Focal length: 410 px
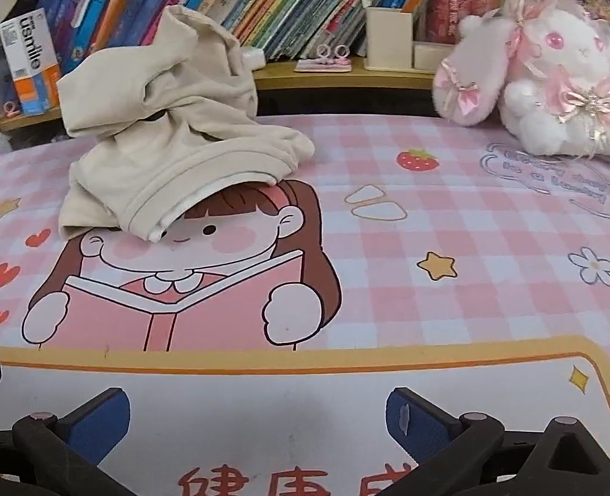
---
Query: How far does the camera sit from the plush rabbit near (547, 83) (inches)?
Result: 13 inches
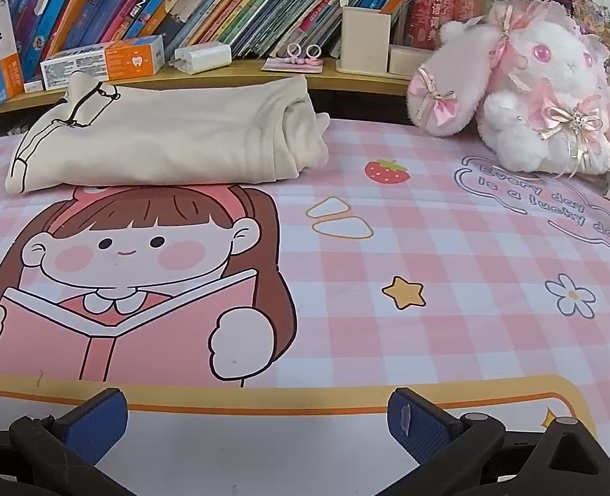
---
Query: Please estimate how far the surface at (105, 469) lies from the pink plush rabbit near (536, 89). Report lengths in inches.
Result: 17 inches
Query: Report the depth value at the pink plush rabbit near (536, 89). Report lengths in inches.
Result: 13 inches
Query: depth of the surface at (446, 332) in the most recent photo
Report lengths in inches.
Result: 8 inches
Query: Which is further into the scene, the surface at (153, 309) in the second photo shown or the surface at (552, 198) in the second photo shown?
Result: The surface at (552, 198) in the second photo shown
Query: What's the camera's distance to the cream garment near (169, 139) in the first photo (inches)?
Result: 11 inches
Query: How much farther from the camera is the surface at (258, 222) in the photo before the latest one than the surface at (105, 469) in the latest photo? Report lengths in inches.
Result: 6 inches
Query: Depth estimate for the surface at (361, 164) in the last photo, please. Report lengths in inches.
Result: 14 inches
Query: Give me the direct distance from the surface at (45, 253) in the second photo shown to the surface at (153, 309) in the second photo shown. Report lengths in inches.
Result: 4 inches
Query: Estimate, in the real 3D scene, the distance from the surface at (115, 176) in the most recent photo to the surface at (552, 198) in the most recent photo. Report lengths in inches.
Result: 15 inches
